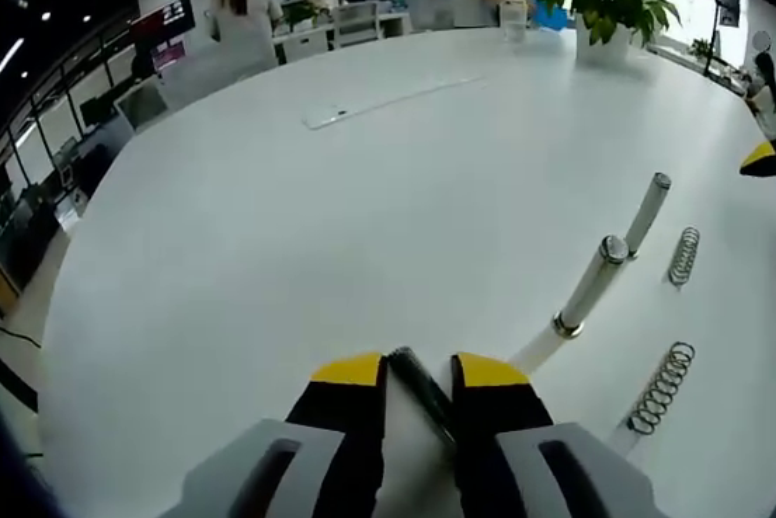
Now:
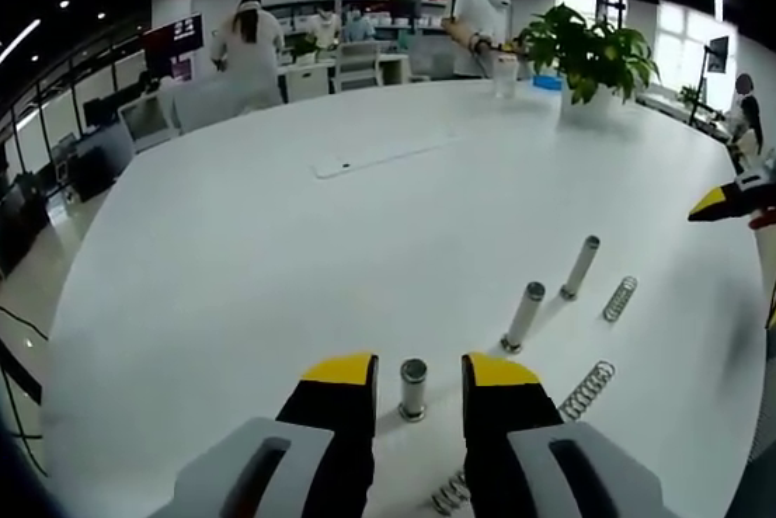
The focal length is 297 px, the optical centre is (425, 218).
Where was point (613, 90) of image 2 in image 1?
[632, 31]
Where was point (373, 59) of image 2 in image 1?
[373, 19]
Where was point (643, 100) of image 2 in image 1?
[655, 50]
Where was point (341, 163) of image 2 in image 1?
[337, 111]
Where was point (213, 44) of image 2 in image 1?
[206, 22]
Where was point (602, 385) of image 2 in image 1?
[675, 368]
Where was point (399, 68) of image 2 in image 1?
[400, 25]
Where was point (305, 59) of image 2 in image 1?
[302, 26]
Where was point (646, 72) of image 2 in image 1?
[664, 15]
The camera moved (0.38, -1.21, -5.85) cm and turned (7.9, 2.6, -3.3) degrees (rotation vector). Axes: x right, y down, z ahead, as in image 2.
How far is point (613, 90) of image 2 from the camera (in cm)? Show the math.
Same point in image 1: (632, 31)
Lens distortion: too large to triangulate
Depth by eye ≈ 60.9 cm
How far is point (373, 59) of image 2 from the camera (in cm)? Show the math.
Same point in image 1: (373, 19)
Lens distortion: too large to triangulate
Depth by eye ≈ 271.0 cm
